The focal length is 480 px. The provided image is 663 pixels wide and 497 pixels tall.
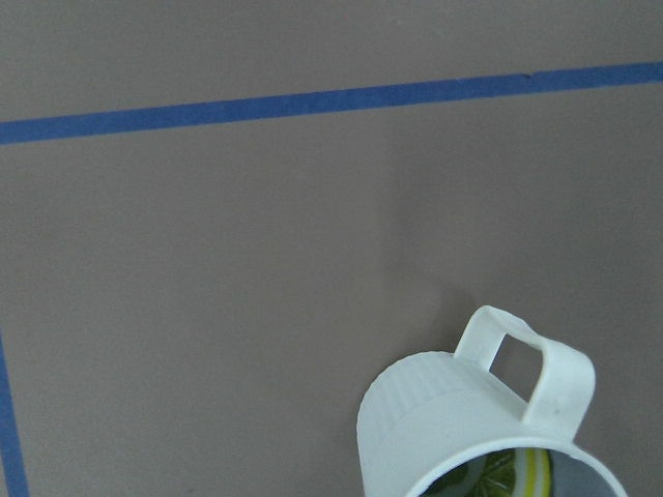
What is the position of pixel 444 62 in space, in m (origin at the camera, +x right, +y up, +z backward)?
(0.053, 0.089, -0.226)

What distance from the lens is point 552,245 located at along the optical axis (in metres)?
0.237

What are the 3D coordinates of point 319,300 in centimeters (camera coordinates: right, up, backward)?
(-0.6, -2.4, -23.3)

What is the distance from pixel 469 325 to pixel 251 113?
0.144 metres

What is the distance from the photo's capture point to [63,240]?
0.225 metres

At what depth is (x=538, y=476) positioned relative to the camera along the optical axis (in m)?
0.190

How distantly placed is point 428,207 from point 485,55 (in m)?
0.076

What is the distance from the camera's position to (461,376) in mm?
201

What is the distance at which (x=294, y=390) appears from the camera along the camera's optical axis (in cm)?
23.7

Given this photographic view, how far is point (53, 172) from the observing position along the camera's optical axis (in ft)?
0.727

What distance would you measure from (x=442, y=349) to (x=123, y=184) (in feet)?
0.564

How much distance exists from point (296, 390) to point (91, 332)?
102 mm

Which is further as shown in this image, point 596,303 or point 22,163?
point 596,303

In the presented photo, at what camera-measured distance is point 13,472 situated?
0.768 feet

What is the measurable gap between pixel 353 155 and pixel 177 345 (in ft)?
0.407

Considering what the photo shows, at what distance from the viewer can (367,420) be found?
0.215 meters

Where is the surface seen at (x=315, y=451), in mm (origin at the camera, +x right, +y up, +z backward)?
(-8, -100, -241)

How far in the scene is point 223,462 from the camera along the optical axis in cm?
23.9

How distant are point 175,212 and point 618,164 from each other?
0.706 feet
